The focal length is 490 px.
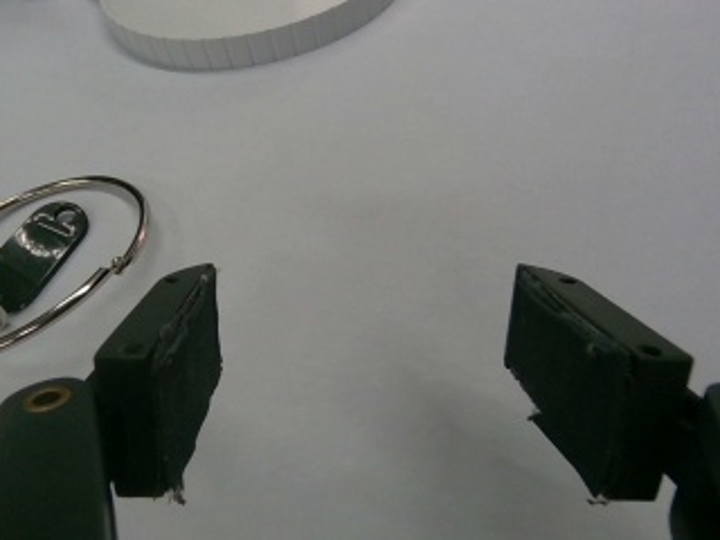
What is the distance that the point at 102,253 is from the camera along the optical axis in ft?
0.554

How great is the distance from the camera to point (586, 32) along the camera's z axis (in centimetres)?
21.6

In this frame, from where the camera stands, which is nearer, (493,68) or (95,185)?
(95,185)

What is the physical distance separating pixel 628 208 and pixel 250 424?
5.34 inches

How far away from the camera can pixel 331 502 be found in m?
0.121

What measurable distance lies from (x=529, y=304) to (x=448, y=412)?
0.168 ft

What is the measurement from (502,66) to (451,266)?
0.339ft

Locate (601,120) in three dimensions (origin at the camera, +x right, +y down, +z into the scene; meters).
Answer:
(0.088, -0.055, 0.186)

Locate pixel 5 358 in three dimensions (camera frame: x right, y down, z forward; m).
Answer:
(-0.114, 0.029, 0.148)

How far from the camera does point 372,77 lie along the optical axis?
211 mm

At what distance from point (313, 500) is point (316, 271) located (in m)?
0.068

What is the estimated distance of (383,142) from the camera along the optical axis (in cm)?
18.8

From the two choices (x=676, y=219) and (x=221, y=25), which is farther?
(x=221, y=25)

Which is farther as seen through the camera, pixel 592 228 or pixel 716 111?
pixel 716 111

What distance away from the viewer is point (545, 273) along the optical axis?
3.72 inches

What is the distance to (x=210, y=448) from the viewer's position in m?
0.129

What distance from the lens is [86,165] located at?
19.5 cm

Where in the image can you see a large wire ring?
(147, 223)
